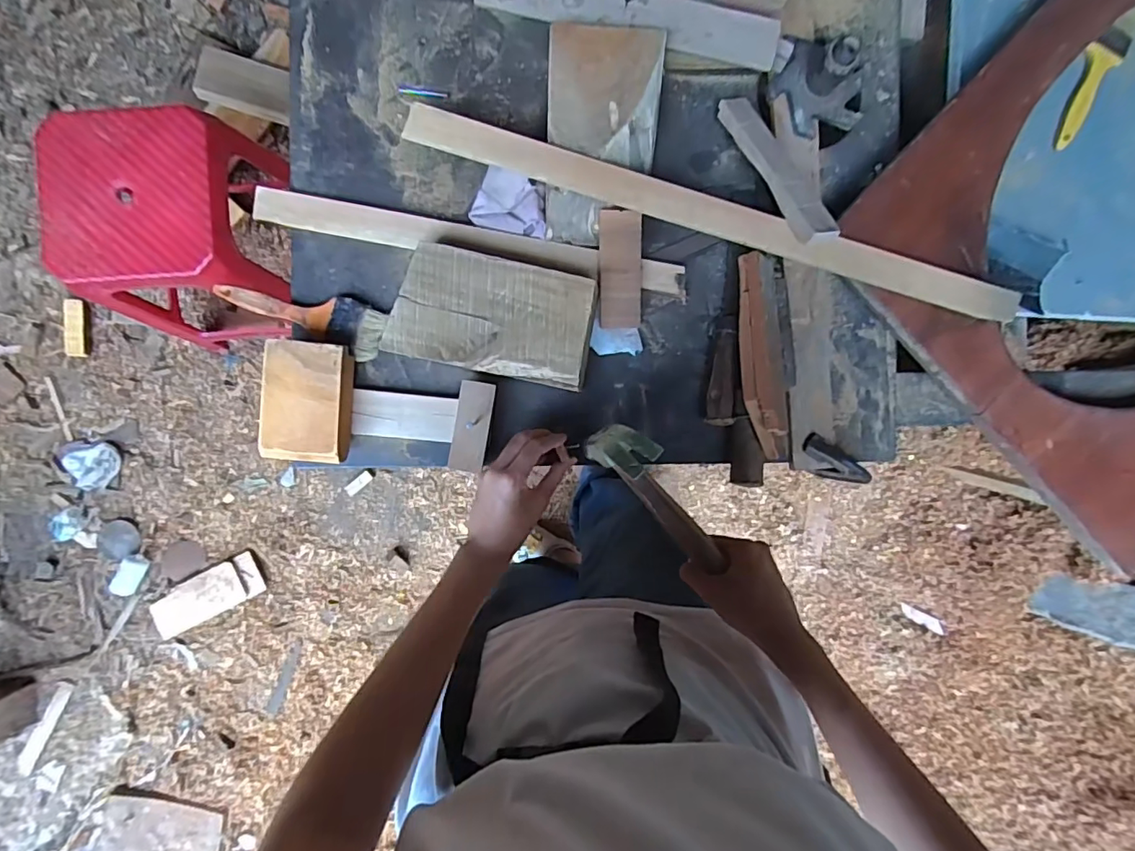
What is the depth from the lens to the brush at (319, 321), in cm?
55.2
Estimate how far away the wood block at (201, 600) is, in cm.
126.7
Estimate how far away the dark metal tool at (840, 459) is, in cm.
58.3
